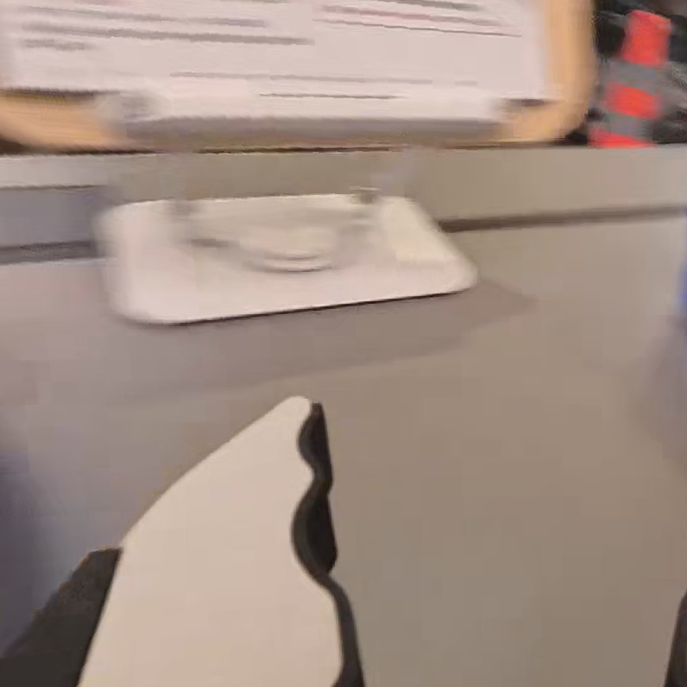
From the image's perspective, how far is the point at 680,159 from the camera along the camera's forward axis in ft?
2.534

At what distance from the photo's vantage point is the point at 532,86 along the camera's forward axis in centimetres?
43.7

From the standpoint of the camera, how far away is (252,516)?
9.8 cm

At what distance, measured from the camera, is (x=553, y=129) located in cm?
44.4

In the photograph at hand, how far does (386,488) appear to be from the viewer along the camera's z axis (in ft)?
1.119

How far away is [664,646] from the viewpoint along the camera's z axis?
256mm
